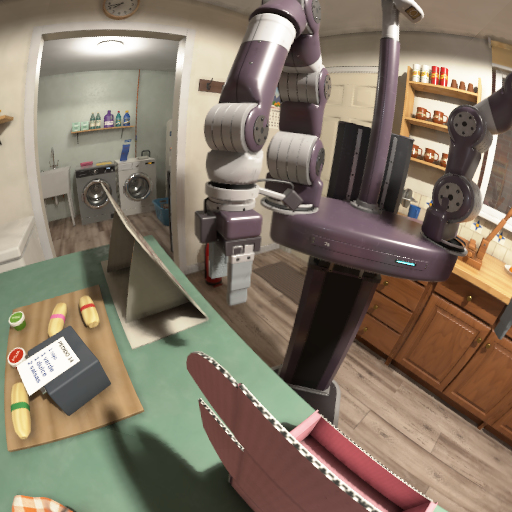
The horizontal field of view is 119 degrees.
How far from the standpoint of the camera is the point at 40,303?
0.48 meters

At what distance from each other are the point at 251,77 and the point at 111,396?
52.6cm

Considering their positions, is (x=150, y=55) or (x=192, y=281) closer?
(x=192, y=281)

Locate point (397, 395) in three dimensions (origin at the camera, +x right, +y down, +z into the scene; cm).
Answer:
(90.0, 88.7, 121.7)

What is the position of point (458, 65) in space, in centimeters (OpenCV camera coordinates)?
(141.3, -132.9, 92.6)

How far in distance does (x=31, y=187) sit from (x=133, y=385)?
62.63 inches

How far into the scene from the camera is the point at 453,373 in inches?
39.79

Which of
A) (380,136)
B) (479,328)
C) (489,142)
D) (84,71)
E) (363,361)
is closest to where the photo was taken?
(489,142)

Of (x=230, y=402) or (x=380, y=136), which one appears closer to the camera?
(x=230, y=402)

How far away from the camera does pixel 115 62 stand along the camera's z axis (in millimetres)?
2355

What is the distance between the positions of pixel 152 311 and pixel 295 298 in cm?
165.4

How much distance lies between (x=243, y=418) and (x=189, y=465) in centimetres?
28.7

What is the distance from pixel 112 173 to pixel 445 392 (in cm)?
430.4

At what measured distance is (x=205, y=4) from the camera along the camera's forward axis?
1168mm

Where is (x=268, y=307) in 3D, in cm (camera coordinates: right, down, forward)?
(10.0, 41.3, 195.0)

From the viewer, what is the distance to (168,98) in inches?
138.39

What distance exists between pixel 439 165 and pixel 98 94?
4473mm

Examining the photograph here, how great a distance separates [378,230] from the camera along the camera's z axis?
0.45 metres

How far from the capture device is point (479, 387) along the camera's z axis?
863 millimetres

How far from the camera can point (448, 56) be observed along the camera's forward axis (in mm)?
949

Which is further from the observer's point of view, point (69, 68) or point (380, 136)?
point (69, 68)

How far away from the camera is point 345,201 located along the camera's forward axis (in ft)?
2.08

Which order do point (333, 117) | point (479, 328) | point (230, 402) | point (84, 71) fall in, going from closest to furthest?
point (230, 402) → point (479, 328) → point (333, 117) → point (84, 71)
